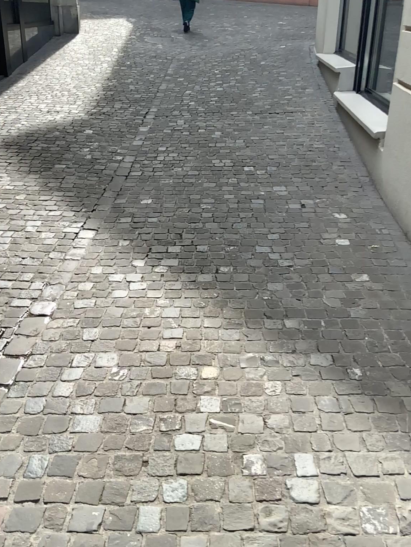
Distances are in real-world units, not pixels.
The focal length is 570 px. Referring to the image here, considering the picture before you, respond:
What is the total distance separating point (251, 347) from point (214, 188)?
7.37 feet

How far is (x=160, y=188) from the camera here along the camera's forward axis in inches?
182

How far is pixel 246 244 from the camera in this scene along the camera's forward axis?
12.1 feet

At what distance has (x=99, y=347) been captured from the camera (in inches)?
104

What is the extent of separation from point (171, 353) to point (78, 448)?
67 centimetres

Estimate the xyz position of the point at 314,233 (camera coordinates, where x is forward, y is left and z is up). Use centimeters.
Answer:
(383, -74, 27)

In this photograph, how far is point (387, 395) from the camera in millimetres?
2325

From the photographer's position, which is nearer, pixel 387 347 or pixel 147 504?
pixel 147 504

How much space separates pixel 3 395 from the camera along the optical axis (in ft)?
7.67

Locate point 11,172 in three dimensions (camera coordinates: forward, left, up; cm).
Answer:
(495, 170, 89)

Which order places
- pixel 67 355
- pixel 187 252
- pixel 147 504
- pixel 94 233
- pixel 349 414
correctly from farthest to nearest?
pixel 94 233
pixel 187 252
pixel 67 355
pixel 349 414
pixel 147 504

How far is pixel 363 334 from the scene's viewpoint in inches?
107

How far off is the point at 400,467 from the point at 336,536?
0.38 metres

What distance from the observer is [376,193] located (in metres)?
4.43

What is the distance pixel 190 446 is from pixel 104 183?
3.10 m

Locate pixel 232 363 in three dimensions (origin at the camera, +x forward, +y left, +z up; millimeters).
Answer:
(2531, -121, -400)

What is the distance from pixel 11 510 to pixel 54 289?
1484 millimetres

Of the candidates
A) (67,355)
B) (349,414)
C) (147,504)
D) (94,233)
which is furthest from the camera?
(94,233)

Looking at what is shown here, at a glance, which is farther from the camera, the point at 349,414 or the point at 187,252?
the point at 187,252

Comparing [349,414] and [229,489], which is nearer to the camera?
[229,489]

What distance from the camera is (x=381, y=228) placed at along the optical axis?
12.8 feet

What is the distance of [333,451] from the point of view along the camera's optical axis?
6.71ft

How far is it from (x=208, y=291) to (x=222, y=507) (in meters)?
1.43
